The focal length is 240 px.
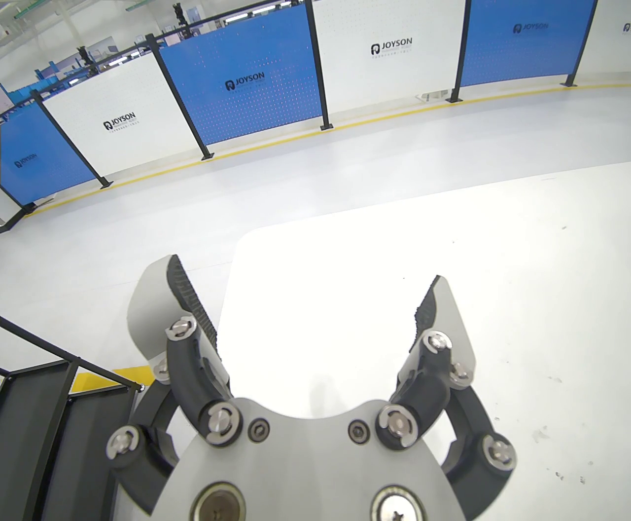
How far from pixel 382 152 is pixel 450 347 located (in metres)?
2.282

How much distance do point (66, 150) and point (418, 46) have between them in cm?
391.6

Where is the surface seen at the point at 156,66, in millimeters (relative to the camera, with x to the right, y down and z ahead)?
(-1434, -1902, 2082)

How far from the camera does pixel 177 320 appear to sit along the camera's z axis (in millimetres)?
94

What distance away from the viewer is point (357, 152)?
2.104 m

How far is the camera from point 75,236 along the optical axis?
212.4cm

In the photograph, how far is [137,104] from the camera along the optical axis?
2286 millimetres

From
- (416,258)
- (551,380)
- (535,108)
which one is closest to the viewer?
(551,380)

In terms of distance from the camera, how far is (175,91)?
2.222 metres

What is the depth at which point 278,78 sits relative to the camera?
7.177ft

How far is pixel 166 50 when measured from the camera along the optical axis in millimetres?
1981

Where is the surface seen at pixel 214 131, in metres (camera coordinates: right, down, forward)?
(-1.015, -1.487, 2.528)

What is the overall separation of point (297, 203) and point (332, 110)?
1.375 meters

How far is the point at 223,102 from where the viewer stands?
2.325 meters

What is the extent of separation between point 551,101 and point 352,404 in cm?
369.5

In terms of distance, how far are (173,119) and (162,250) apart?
1670 mm

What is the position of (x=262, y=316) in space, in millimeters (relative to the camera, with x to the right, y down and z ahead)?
(-66, 73, 344)

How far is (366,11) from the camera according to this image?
1833mm

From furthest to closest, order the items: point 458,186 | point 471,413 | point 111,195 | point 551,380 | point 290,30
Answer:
point 111,195 → point 290,30 → point 458,186 → point 551,380 → point 471,413

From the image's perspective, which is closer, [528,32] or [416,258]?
[416,258]

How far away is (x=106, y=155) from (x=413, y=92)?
348.9 centimetres

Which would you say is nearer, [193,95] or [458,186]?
[458,186]

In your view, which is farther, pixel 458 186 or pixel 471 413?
pixel 458 186
